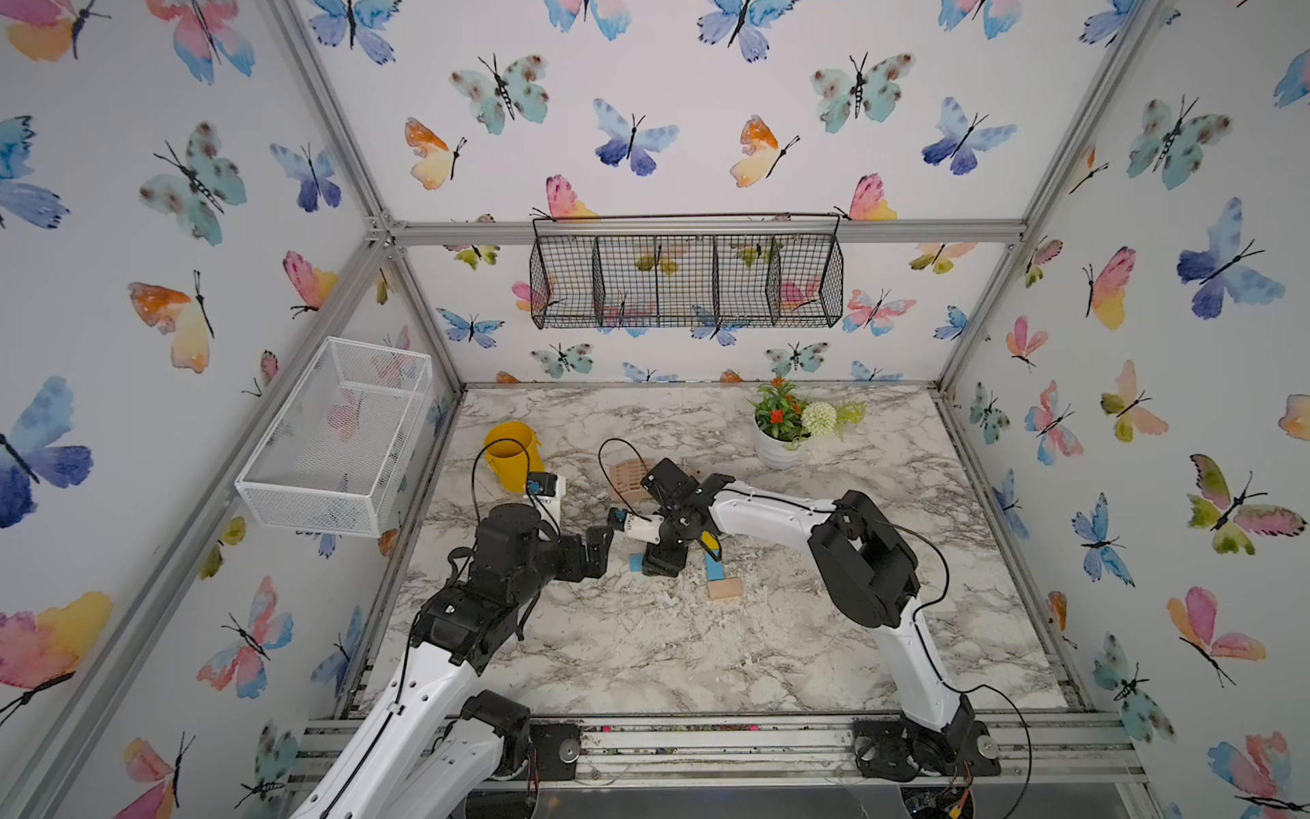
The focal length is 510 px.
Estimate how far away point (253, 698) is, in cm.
68.5
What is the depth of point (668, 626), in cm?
87.6
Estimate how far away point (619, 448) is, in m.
1.118
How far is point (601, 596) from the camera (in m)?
0.910
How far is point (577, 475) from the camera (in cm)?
107.0
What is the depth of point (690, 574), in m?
0.936
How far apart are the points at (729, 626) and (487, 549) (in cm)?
48.3
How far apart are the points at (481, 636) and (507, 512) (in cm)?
13.3
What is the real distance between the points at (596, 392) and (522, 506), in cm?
65.5
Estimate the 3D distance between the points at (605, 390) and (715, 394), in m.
0.265
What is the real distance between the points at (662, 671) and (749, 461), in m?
0.453
